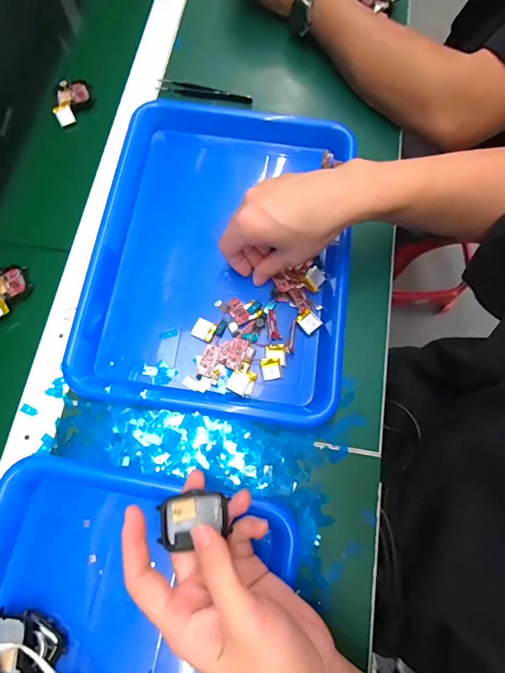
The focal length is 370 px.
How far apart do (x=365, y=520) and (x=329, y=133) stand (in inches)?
15.67

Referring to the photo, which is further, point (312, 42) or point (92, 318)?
point (312, 42)

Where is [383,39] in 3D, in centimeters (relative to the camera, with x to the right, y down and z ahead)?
(14.3, -32.4, 40.8)

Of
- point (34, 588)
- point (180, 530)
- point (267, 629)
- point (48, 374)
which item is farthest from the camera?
point (48, 374)

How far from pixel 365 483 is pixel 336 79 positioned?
0.470 m

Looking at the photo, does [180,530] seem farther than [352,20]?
No

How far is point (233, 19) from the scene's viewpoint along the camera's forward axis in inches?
18.77

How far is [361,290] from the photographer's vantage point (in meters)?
0.395

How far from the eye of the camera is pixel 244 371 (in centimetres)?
35.1

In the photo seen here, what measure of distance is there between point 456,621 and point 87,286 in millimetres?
417

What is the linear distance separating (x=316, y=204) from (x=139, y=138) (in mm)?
230

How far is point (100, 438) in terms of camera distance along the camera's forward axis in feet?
1.120

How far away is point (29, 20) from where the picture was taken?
0.895 m

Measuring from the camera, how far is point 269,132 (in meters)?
0.421

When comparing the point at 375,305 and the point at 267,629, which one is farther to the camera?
the point at 375,305

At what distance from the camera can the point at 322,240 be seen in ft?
1.028

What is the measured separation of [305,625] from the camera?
235mm

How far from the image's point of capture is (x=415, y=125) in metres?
0.420

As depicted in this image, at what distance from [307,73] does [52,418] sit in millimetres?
498

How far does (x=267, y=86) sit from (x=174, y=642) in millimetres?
584

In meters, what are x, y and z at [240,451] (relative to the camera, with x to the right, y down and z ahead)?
(-0.011, 0.106, 0.344)

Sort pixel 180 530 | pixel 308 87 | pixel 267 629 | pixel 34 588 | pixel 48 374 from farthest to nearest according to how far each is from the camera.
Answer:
pixel 308 87 > pixel 48 374 > pixel 34 588 > pixel 180 530 > pixel 267 629

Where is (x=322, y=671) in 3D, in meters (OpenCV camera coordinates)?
(0.040, 0.193, 0.215)
